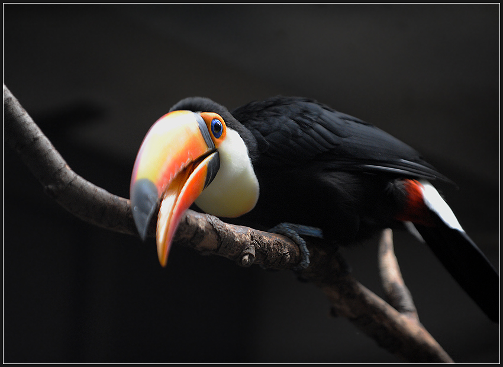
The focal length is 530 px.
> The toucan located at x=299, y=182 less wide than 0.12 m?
no
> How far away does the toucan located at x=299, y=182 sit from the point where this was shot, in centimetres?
about 55.6 cm
